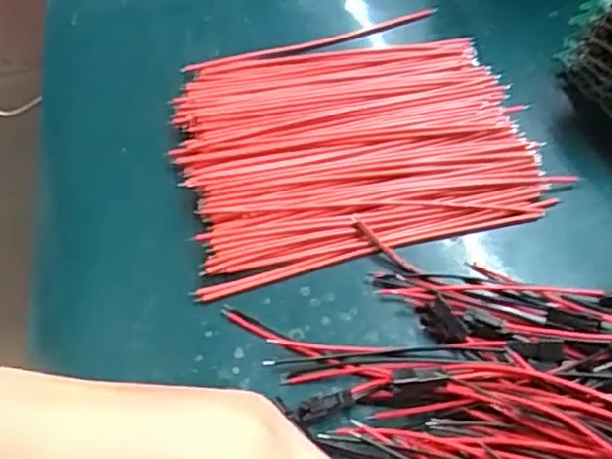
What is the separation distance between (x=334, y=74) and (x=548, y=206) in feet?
0.39

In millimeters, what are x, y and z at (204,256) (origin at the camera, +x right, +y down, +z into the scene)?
(-41, 11, 273)

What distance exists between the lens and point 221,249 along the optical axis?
0.27 metres

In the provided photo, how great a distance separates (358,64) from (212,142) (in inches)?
3.45

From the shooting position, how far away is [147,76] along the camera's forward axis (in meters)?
0.35

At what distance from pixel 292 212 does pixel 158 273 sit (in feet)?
0.19

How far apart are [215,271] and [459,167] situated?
11.4cm

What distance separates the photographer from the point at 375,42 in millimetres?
358

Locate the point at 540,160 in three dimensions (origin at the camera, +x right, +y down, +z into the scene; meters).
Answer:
(0.101, -0.030, 0.296)

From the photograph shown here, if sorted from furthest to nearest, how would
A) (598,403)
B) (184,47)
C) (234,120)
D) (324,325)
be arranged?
1. (184,47)
2. (234,120)
3. (324,325)
4. (598,403)

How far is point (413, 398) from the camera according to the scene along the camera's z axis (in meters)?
0.23

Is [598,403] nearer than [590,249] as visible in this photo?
Yes

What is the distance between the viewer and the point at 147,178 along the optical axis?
0.30m

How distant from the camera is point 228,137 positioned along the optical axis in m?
0.31

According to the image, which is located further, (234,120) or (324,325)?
(234,120)

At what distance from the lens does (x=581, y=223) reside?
282 mm

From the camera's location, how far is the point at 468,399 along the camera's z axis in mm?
228

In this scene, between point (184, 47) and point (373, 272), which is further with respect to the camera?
point (184, 47)

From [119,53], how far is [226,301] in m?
0.17

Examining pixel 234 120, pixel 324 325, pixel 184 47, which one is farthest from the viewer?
pixel 184 47

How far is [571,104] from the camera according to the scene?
1.094ft

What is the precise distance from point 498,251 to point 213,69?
0.549ft

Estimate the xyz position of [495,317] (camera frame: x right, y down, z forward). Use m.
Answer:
(0.068, 0.032, 0.247)
